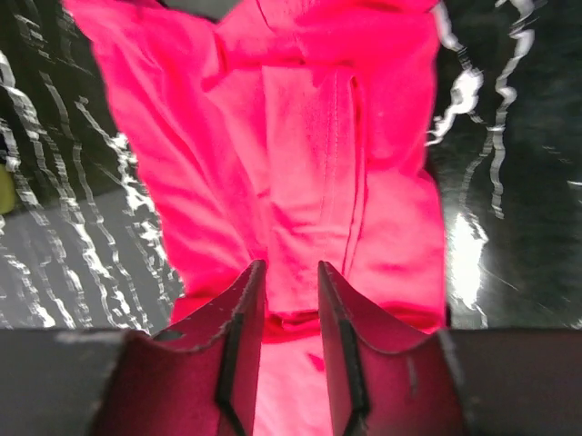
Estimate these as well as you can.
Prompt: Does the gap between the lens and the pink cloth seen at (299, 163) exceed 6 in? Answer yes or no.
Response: yes

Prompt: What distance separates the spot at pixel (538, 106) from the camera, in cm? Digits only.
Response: 16.7

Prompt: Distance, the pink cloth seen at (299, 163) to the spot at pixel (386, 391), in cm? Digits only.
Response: 17.3

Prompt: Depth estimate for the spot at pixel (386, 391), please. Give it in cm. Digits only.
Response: 5.1

